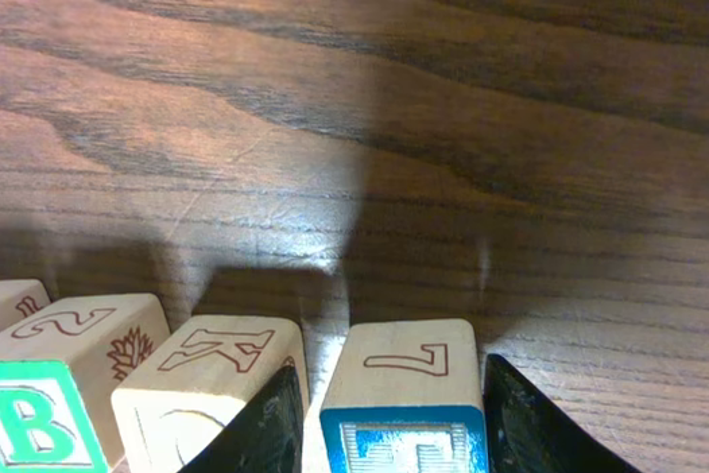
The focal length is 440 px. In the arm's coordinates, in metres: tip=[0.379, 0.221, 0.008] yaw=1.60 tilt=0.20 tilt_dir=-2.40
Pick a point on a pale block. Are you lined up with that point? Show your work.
Pale block: at (186, 392)
Going straight down, the gripper lands at: (380, 401)
Offset right in the picture ≈ -0.036 m
Offset up in the picture ≈ 0.007 m
Picture right, in the arm's axes = (cos(yaw), sin(yaw)) = (cos(1.60), sin(1.60)) = (-0.029, 1.000)
Picture up, in the arm's axes = (-sin(yaw), cos(yaw)) = (-1.000, -0.029)
Move = offset right × picture right + offset up × picture up = -0.036 × (-0.029, 1.000) + 0.007 × (-1.000, -0.029) = (-0.006, -0.036) m
New position = tip + move = (0.379, 0.221) + (-0.006, -0.036) = (0.373, 0.185) m
Distance to move = √((-0.006)² + (-0.036)²) = 0.036 m
Lined up (within 0.02 m)? 0.036 ≥ 0.02, so no
